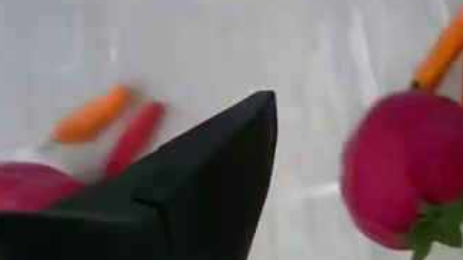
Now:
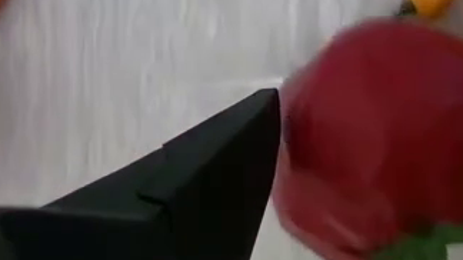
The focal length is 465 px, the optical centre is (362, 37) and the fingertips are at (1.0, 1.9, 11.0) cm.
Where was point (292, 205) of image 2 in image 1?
[354, 208]
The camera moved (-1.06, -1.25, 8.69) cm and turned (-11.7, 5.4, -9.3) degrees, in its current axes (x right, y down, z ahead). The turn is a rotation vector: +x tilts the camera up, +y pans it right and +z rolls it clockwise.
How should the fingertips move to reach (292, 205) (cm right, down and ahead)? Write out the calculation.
Same point in image 1: (354, 208)
Lens distortion: small
Corrected for the turn = (354, 208) rotated by (11.7, -5.4, 9.3) degrees = (293, 101)
Disparity in y = 101 - 205 = -104 px
Pixels from centre = 101 - 37 = 64 px
Depth = (focal length * move down - pixels from centre * move ahead) / disparity = (465 * (-1.25) - 64 * 8.69) / (-104) = (-581.25 - 556.16) / (-104) = -1137.41 / (-104) = 10.9 cm
Right of the camera = (x - centre x) * depth / focal length = (292 - 362) * 10.9 / 465 = -1.6 cm
Down from the camera = (y - centre y) * depth / focal length = (205 - 37) * 10.9 / 465 = 3.9 cm
Offset = (right, down, depth) - fingertips = (-1.6, 3.9, 10.9) - (1.0, 1.9, 11.0) = (-2.6, 2.0, -0.1) cm
Between the fingers? no
